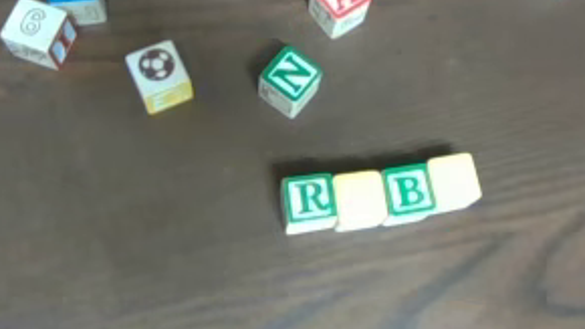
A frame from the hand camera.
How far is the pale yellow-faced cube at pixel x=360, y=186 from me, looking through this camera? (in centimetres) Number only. 39.7
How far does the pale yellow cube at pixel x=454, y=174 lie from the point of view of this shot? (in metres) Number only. 0.410
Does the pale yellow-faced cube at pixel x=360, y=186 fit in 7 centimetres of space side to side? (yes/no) yes
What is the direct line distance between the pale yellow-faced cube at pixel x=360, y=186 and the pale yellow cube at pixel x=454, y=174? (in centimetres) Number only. 6.1
